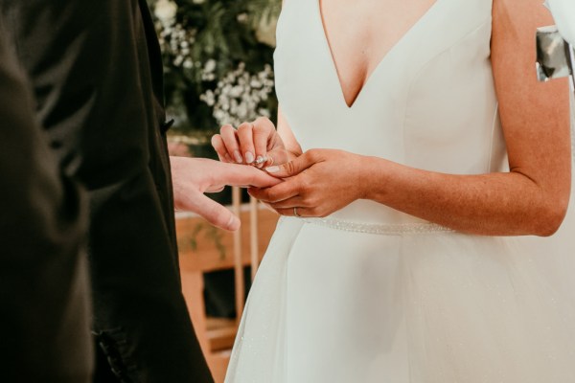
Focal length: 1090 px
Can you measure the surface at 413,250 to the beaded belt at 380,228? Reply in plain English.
Between the surface at 413,250 and the beaded belt at 380,228, the distance is 0.06 m.

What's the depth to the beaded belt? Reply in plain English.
The distance between the lens and the beaded belt is 1.65 m.

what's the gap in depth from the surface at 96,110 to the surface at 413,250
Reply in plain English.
Depth-wise, the surface at 413,250 exceeds the surface at 96,110 by 0.53 m.

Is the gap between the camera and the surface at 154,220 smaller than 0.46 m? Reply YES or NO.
NO

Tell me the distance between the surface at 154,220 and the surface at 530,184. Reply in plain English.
Measured in 3D, the distance from the surface at 154,220 to the surface at 530,184 is 0.65 m.

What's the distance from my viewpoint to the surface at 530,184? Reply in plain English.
Along the camera's viewing axis, the surface at 530,184 is 1.55 m out.

